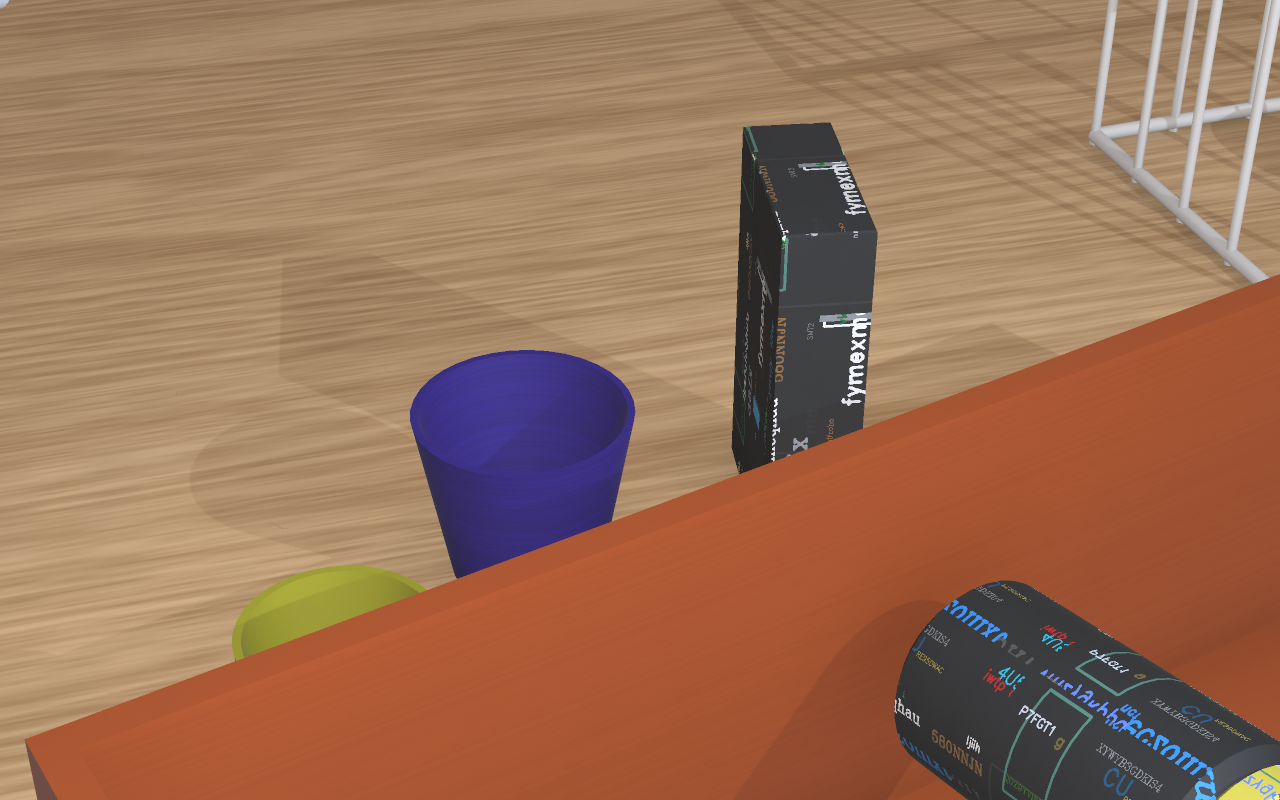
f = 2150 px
true distance the cup at <520, 435> to the box at <799, 294>: 155 millimetres
far object the cup at <520, 435> vs the point at <249, 618>: The cup at <520, 435>
camera-to-box at <799, 294> distance: 827 millimetres
camera depth of the point at <1021, 79>: 1298 millimetres
the point at <853, 271> camera range: 824 millimetres
estimated 3D distance, the point at <1136, 690> to the point at <249, 618>: 292 millimetres
the point at <1034, 511> camera distance: 749 millimetres
